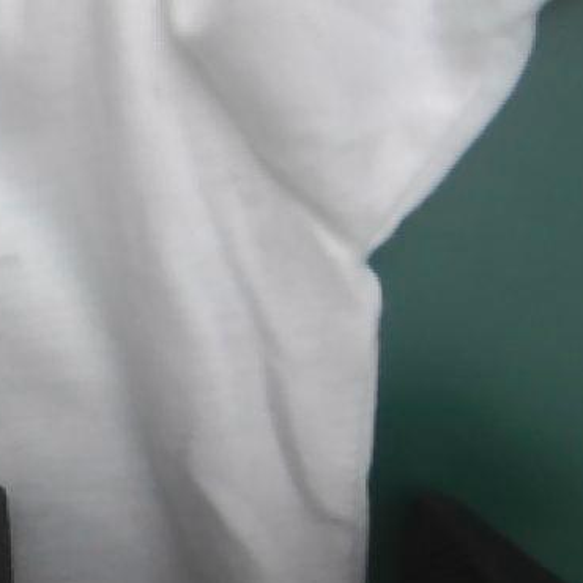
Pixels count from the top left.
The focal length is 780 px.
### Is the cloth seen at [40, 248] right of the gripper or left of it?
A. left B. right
A

